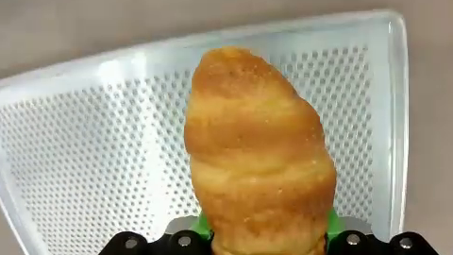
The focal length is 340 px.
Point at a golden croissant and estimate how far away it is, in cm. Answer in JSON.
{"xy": [259, 161], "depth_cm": 9.5}
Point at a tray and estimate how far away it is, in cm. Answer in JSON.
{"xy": [88, 149], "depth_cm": 26.7}
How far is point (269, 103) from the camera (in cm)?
9.9
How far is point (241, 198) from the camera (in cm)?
9.4
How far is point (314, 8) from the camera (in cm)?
24.6
